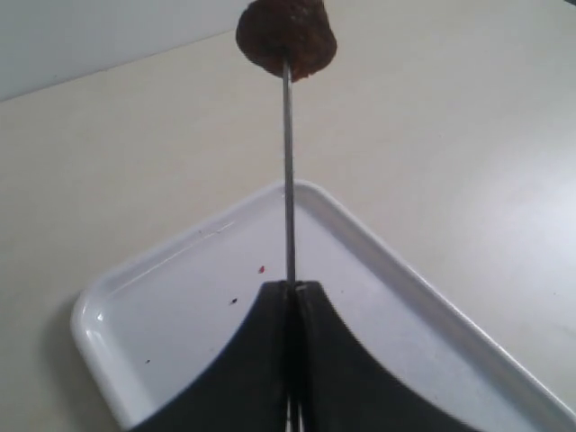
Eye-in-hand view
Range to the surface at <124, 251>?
30.1 cm, roughly.

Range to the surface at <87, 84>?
42.3 cm, roughly.

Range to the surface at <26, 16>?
36.3 cm, roughly.

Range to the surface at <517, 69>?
52.8 cm, roughly.

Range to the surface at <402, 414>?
6.2 cm, roughly.

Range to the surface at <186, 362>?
25.3 cm, roughly.

